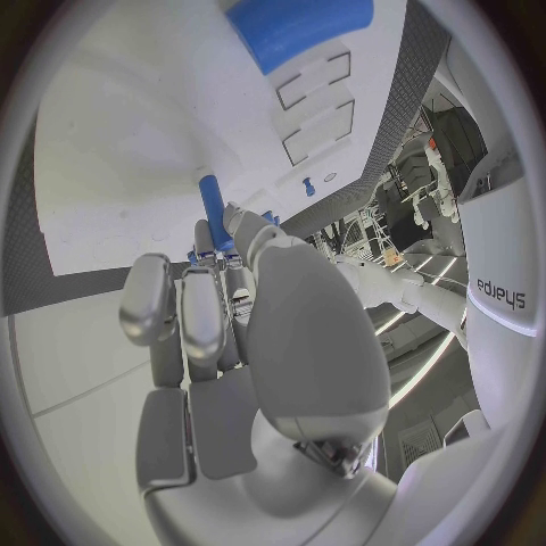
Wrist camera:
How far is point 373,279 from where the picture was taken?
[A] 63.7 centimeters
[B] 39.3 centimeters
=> [B] 39.3 centimeters
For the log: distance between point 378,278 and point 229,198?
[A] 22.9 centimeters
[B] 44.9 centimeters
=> [B] 44.9 centimeters
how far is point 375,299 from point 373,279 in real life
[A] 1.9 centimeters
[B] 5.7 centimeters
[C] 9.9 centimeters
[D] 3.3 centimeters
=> [B] 5.7 centimeters
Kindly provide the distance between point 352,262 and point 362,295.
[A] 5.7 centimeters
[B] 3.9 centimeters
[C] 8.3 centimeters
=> [C] 8.3 centimeters
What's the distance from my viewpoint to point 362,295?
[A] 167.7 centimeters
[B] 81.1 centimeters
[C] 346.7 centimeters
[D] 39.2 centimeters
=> [D] 39.2 centimeters
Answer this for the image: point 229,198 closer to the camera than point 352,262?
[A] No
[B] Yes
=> [B] Yes
